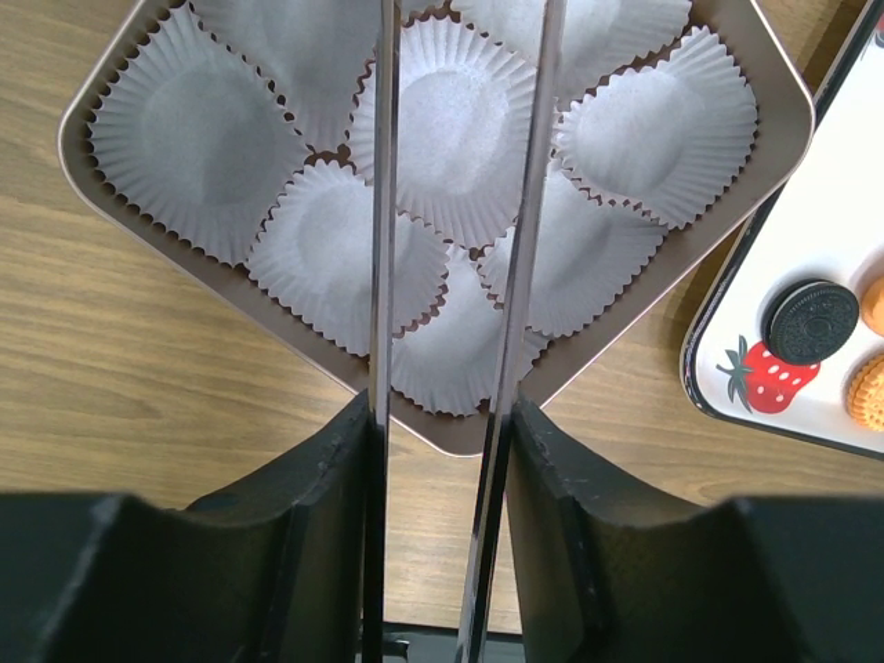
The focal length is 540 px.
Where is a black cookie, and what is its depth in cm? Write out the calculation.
Pixel: (808, 323)
Edges: (775, 355), (843, 287)
Apparent span = sqrt((843 - 775)^2 + (355 - 287)^2) = 96 px
True span ≈ 4.6 cm
Depth = focal length * true span / apparent span = 540 * 4.6 / 96 = 25.9 cm
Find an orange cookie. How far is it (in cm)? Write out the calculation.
Pixel: (861, 387)
Edges: (865, 365), (865, 426)
Apparent span = 426 - 365 = 61 px
True span ≈ 3.5 cm
Depth = focal length * true span / apparent span = 540 * 3.5 / 61 = 31.0 cm
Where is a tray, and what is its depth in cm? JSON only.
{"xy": [783, 100], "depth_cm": 18.7}
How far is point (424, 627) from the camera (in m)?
0.350
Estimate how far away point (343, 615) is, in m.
0.093
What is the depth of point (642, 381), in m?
0.292
